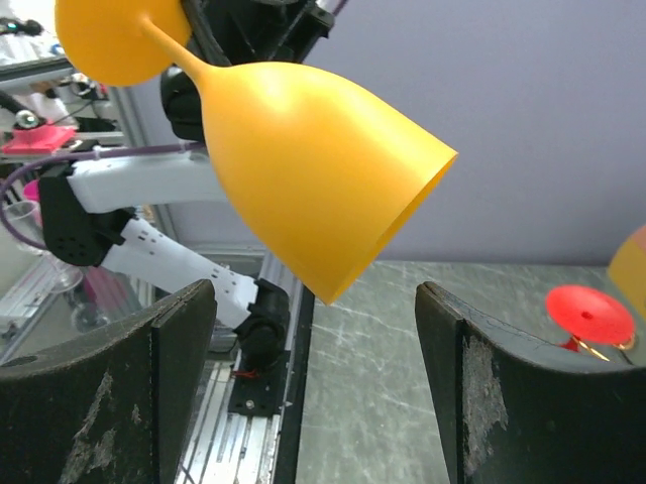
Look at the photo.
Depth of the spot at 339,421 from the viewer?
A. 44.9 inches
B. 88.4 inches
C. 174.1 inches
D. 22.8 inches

D

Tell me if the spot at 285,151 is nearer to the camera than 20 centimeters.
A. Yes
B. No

A

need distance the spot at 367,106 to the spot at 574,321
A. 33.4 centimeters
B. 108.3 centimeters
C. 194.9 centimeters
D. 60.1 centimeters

A

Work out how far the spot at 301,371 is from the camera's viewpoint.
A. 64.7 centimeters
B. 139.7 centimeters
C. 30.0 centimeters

A

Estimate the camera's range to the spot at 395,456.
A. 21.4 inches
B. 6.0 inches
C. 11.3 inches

A

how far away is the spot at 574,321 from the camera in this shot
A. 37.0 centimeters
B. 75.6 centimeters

A

